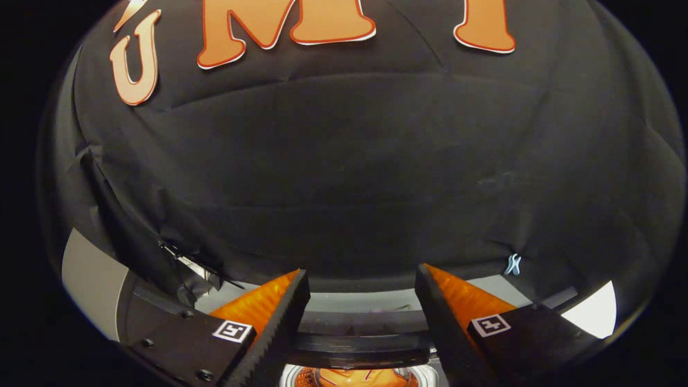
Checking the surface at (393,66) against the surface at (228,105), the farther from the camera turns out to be the surface at (228,105).
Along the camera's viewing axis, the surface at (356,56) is 35.4cm out.
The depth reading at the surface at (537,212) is 63.6cm.
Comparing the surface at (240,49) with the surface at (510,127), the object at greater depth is the surface at (510,127).
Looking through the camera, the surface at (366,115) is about 44.6cm away.
